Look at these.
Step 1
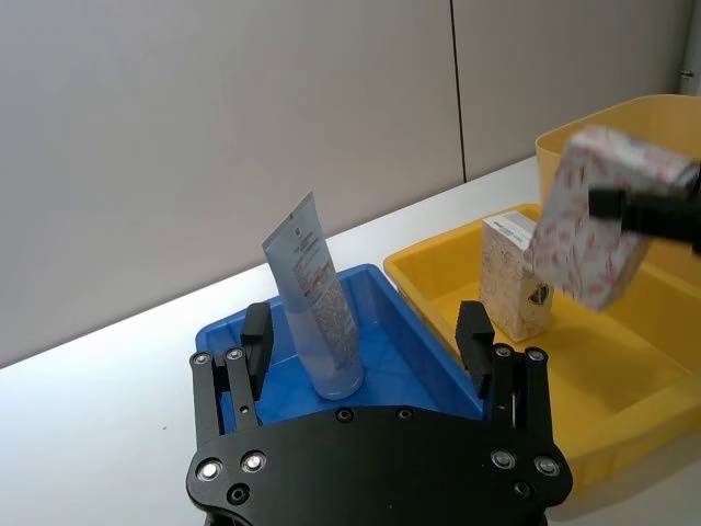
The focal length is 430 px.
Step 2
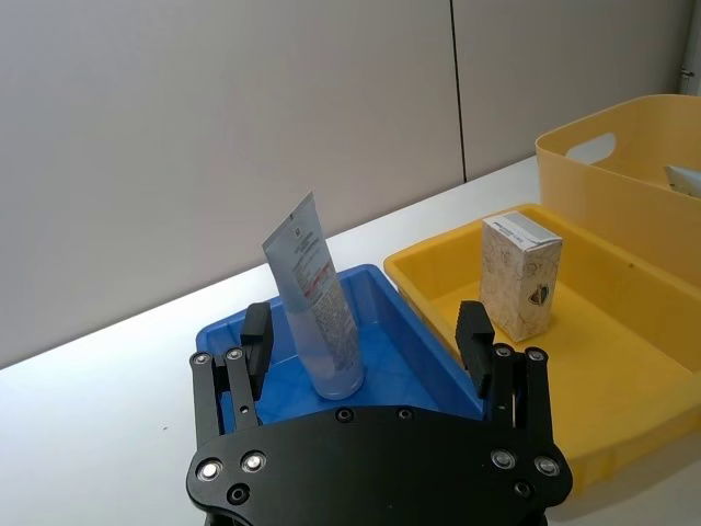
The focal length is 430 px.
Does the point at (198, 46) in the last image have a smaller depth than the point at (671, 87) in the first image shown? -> Yes.
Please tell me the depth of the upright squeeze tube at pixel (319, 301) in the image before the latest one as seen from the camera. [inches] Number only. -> 12.8
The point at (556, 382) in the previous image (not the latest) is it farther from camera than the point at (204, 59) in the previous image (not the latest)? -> No.
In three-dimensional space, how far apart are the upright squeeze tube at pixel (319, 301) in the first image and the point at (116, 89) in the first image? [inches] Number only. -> 11.9
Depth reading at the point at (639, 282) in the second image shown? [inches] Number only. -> 13.8
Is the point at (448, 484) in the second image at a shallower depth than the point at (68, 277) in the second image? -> Yes.
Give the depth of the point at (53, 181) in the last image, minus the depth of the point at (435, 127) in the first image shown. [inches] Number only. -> -7.6
